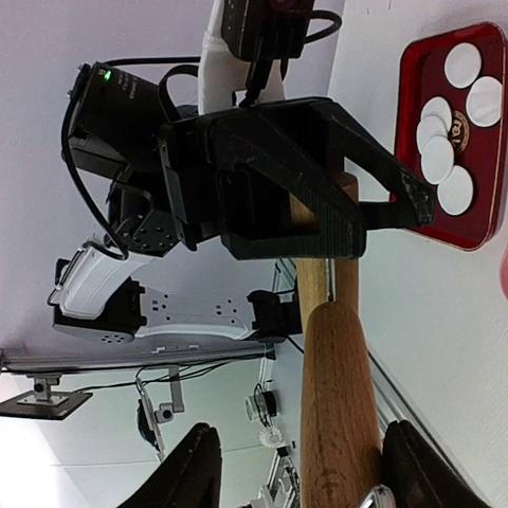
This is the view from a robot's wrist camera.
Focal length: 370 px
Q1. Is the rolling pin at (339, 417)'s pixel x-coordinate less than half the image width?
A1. No.

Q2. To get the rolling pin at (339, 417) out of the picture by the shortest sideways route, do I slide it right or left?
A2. Right.

